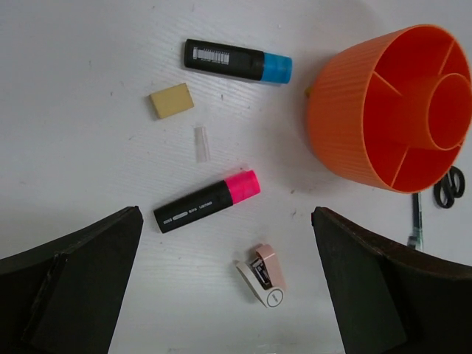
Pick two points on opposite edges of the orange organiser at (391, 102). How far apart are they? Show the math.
Real size ≈ 13.0 cm
Edges: (389, 34), (389, 189)
Size in the image = 189 - 34 = 155 px
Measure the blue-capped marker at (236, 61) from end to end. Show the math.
Real size ≈ 10.3 cm
Edges: (184, 52), (290, 71)
Size in the image = √((290 - 184)² + (71 - 52)²) = 108 px
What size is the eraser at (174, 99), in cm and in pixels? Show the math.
Real size ≈ 3.2 cm
Edges: (155, 107), (189, 94)
Size in the image = √((189 - 155)² + (107 - 94)²) = 36 px
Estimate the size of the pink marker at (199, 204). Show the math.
Real size ≈ 10.3 cm
Edges: (157, 222), (257, 180)
Size in the image = √((257 - 157)² + (222 - 180)²) = 108 px
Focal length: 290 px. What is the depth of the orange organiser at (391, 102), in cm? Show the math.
Distance from the camera = focal length · real size / size in the image = 290 · 13.0 / 155 = 24.3 cm
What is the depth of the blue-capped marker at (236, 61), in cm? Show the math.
Distance from the camera = focal length · real size / size in the image = 290 · 10.3 / 108 = 27.7 cm
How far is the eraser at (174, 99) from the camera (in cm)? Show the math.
Distance from the camera = focal length · real size / size in the image = 290 · 3.2 / 36 = 25.8 cm
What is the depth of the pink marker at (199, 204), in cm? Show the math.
Distance from the camera = focal length · real size / size in the image = 290 · 10.3 / 108 = 27.7 cm
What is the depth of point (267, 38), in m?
0.283
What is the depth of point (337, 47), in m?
0.318
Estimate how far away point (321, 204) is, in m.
0.347
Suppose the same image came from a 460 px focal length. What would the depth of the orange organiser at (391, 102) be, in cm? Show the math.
Distance from the camera = focal length · real size / size in the image = 460 · 13.0 / 155 = 38.6 cm
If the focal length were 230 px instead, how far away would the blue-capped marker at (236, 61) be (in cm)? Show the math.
Distance from the camera = focal length · real size / size in the image = 230 · 10.3 / 108 = 21.9 cm
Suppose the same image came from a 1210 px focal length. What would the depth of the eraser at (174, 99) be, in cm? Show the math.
Distance from the camera = focal length · real size / size in the image = 1210 · 3.2 / 36 = 107.6 cm
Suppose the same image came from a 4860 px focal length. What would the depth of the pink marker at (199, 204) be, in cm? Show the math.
Distance from the camera = focal length · real size / size in the image = 4860 · 10.3 / 108 = 463.5 cm
